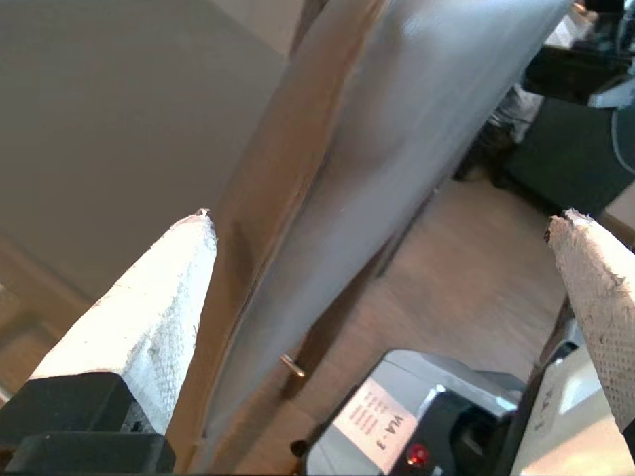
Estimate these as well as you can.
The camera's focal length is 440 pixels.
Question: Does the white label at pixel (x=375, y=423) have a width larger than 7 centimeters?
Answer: Yes.

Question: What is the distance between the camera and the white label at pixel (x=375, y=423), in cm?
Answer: Roughly 64.1 centimeters.

